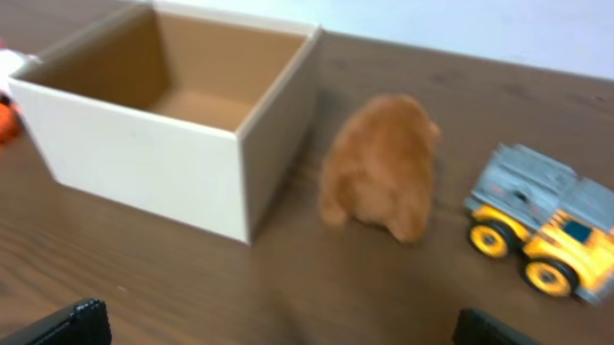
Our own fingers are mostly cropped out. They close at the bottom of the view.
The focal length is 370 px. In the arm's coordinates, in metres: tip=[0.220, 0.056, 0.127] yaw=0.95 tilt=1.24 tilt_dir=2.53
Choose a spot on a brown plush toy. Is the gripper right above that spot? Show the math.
Brown plush toy: at (377, 182)
Spot straight below the gripper: below the image
Error right in the image ~ 0.065 m
Error up in the image ~ 0.150 m
Image right, in the arm's axes = (cos(yaw), sin(yaw)) = (cos(0.95), sin(0.95)) = (0.582, 0.813)
Image up, in the arm's axes = (-sin(yaw), cos(yaw)) = (-0.813, 0.582)
Move = error right * image right + error up * image up = 0.065 * (0.582, 0.813) + 0.150 * (-0.813, 0.582) = (-0.084, 0.140) m
Target = tip + move = (0.220, 0.056) + (-0.084, 0.140) = (0.136, 0.196) m
Length of the move = sqrt((-0.084)**2 + 0.140**2) = 0.163 m
Lined up (within 0.02 m)? 0.163 >= 0.02, so no
